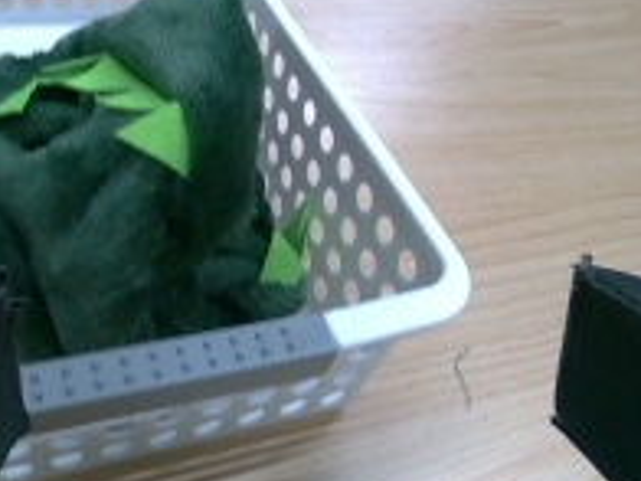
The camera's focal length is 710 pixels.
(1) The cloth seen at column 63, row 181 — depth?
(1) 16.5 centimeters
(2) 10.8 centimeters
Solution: (1)
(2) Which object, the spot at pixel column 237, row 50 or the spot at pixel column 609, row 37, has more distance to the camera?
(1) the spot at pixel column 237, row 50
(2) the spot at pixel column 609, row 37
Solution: (2)
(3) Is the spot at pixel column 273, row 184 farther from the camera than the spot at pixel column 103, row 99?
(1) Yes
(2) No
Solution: (1)
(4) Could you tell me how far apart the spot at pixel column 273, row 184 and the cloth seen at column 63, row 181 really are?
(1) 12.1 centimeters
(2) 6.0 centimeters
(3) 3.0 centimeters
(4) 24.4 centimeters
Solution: (1)
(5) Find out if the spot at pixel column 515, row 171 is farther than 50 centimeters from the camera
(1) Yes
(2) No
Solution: (2)
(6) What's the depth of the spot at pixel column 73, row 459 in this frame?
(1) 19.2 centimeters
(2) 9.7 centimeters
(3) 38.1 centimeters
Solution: (1)
